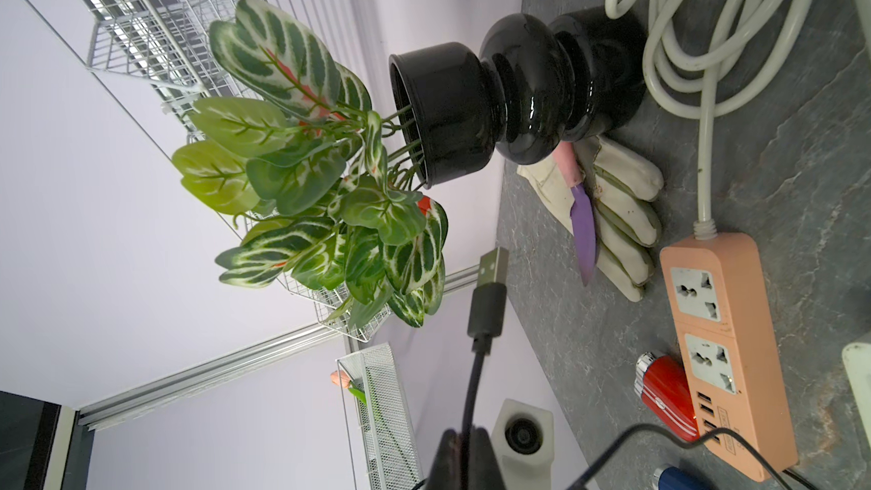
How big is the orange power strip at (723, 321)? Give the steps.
Actual span ≈ 13.3 cm
Edges: (705, 239), (751, 443)
Span in the image = √((751 - 705)² + (443 - 239)²) = 209 px
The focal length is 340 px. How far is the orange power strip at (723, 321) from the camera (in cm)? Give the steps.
Distance from the camera = focal length · actual span / span in the image = 340 · 13.3 / 209 = 21.6 cm
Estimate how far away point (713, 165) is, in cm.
23.2
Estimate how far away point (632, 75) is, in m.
0.256
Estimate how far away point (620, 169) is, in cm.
30.1
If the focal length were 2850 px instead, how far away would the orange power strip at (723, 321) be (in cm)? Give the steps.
Distance from the camera = focal length · actual span / span in the image = 2850 · 13.3 / 209 = 181.4 cm
